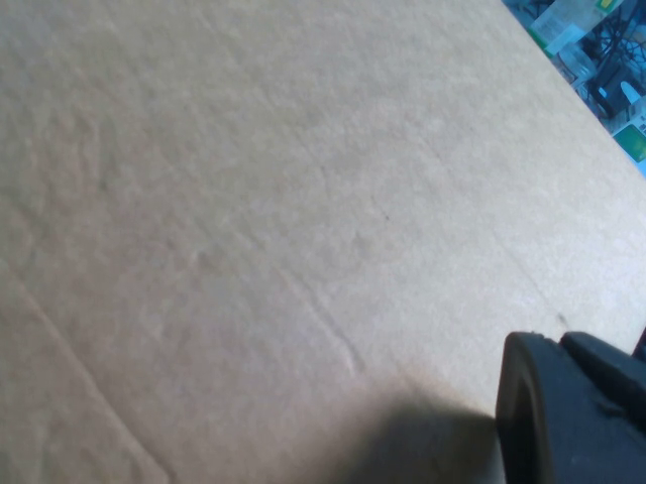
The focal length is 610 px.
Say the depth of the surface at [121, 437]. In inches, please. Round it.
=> around 5 in
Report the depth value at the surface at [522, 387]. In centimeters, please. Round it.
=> around 10 cm
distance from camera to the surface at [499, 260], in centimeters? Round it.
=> around 23 cm
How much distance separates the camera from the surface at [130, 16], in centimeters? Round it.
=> around 18 cm
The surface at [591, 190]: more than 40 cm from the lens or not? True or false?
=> false
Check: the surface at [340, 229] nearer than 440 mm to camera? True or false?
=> true
